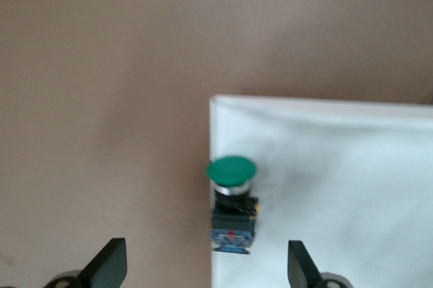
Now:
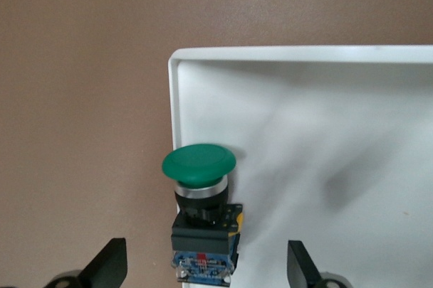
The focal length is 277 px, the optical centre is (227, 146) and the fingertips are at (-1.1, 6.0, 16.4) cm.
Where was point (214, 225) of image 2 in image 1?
[240, 211]
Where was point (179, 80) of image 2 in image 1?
[218, 114]
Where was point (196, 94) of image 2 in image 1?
[229, 123]
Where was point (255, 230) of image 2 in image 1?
[266, 215]
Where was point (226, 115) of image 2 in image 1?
[249, 137]
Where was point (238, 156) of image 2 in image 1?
[256, 165]
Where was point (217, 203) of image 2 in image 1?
[242, 197]
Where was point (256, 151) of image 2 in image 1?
[267, 160]
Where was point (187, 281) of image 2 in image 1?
[219, 250]
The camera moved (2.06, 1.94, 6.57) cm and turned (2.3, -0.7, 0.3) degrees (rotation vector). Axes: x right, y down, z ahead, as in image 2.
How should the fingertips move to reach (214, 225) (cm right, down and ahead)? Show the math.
In image 1: (240, 211)
Lens distortion: small
Corrected for the turn = (240, 211) rotated by (-2.3, 0.7, -0.3) degrees = (244, 223)
Parallax in x = 244 − 214 = 30 px
Pixels from centre = 244 − 227 = 17 px
Depth = (focal length × move right − pixels from centre × move ahead) / parallax = (277 × 2.06 − 17 × 6.57) / 30 = (570.62 − 111.69) / 30 = 458.93 / 30 = 15.3 cm
Right of the camera = (x − centre x) × depth / focal length = (214 − 227) × 15.3 / 277 = -0.7 cm
Down from the camera = (y − centre y) × depth / focal length = (225 − 146) × 15.3 / 277 = 4.4 cm
Offset = (right, down, depth) − fingertips = (-0.7, 4.4, 15.3) − (-1.1, 6.0, 16.4) = (0.4, -1.6, -1.1) cm
Would the fingertips close on that exact spot? maybe
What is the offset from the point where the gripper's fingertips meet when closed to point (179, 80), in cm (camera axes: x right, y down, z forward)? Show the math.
In image 1: (218, 114)
Lens distortion: small
Corrected for the turn = (218, 114) rotated by (-2.3, 0.7, -0.3) degrees = (221, 125)
Parallax in y = 125 − 80 = 45 px
Pixels from centre = 125 − 146 = -21 px
Depth = (focal length × move down − pixels from centre × move ahead) / parallax = (277 × 1.94 − (-21) × 6.57) / 45 = (537.38 − (-137.97)) / 45 = 675.35 / 45 = 15.0 cm
Right of the camera = (x − centre x) × depth / focal length = (179 − 227) × 15.0 / 277 = -2.6 cm
Down from the camera = (y − centre y) × depth / focal length = (80 − 146) × 15.0 / 277 = -3.6 cm
Offset = (right, down, depth) − fingertips = (-2.6, -3.6, 15.0) − (-1.1, 6.0, 16.4) = (-1.5, -9.6, -1.4) cm
Would the fingertips close on that exact spot? no
